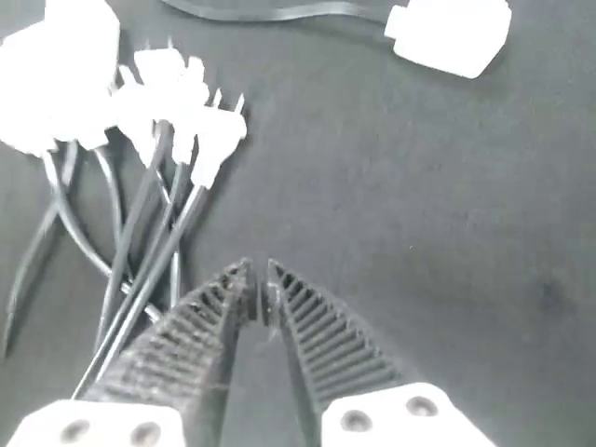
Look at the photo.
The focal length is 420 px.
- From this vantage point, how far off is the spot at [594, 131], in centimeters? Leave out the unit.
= 21.2
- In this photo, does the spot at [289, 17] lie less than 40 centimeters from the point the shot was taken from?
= Yes
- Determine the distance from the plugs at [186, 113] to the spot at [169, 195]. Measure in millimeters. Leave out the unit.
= 43
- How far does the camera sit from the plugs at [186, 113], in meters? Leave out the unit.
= 0.216
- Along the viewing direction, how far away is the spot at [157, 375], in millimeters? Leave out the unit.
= 86
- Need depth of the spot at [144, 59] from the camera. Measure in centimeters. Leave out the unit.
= 22.6
